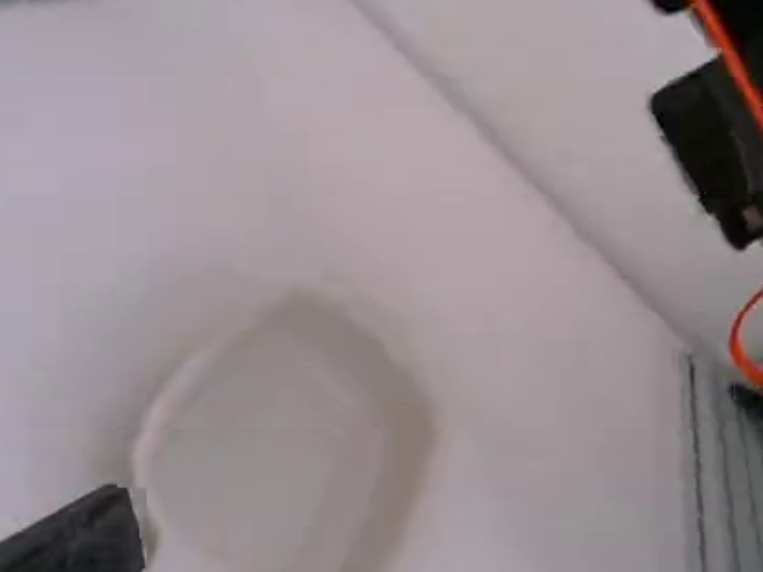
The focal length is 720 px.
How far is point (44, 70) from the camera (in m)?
0.448
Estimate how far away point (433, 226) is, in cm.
68.3
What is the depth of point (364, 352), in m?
0.449
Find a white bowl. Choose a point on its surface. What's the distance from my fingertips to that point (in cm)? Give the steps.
Where the fingertips would meet: pixel (488, 519), depth: about 9.5 cm
White bowl: pixel (288, 473), depth: about 38.6 cm
Forward = object depth - fingertip depth = 38.6 - 9.5 = 29.1 cm
Right of the fingertips: about -10.7 cm
Down from the fingertips: about 8.1 cm
Total distance = sqrt(forward^2 + right^2 + down^2) = sqrt(29.1^2 + (-10.7)^2 + 8.1^2) = 32.0 cm
